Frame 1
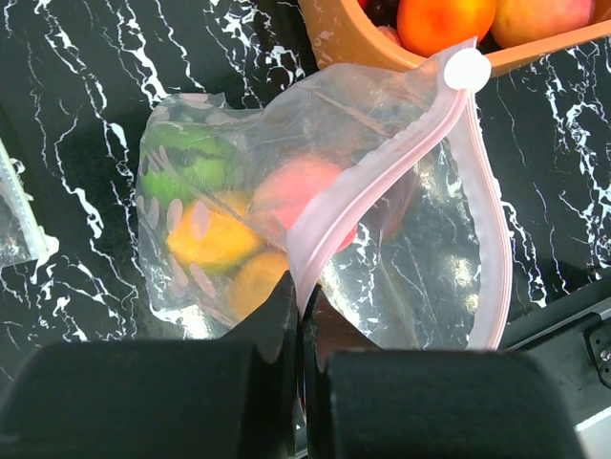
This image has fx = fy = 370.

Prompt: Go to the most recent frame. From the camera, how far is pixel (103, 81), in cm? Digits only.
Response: 36.4

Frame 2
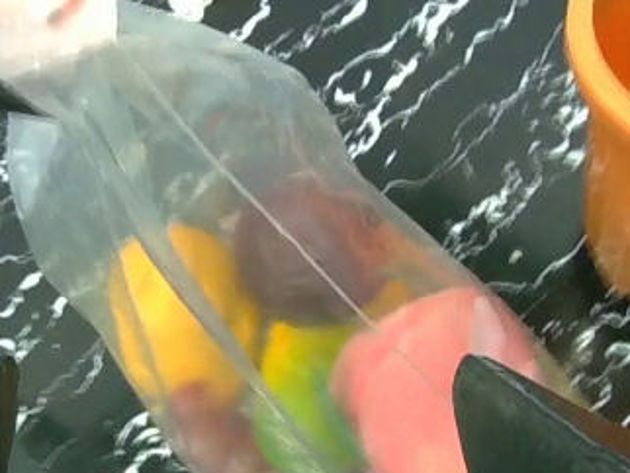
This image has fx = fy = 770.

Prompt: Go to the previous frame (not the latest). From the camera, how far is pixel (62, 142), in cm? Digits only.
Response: 36.0

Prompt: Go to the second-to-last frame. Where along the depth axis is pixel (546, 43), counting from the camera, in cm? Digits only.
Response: 25.1

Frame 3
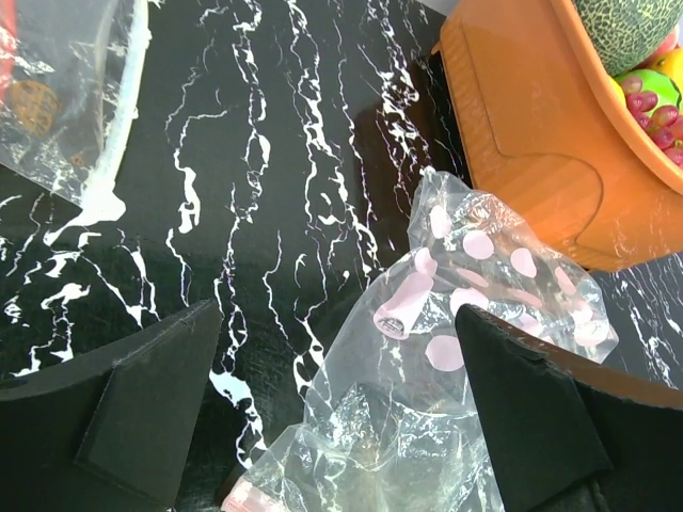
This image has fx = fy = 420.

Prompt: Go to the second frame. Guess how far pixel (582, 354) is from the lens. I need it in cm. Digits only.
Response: 40.9

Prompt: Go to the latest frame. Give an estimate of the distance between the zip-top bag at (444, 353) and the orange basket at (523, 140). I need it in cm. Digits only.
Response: 21.8

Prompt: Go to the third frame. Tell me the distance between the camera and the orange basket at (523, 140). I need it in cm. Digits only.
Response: 36.9

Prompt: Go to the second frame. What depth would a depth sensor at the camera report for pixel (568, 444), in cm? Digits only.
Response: 10.1

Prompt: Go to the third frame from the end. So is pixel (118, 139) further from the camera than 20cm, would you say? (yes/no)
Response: yes

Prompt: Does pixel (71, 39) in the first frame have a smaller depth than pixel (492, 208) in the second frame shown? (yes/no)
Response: yes

